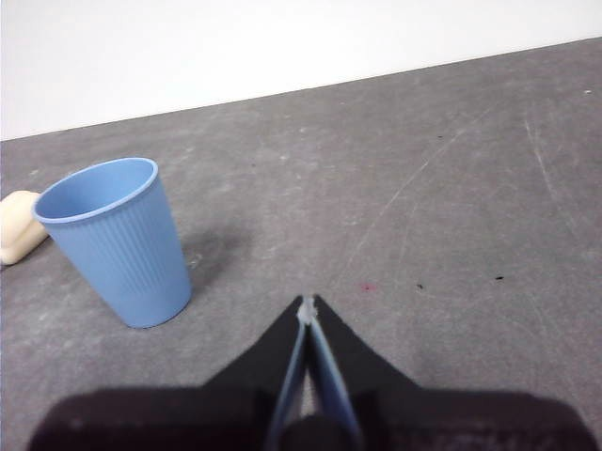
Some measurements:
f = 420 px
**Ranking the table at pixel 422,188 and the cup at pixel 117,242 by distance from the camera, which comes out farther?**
table

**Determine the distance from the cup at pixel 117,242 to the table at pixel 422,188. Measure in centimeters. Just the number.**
26.4

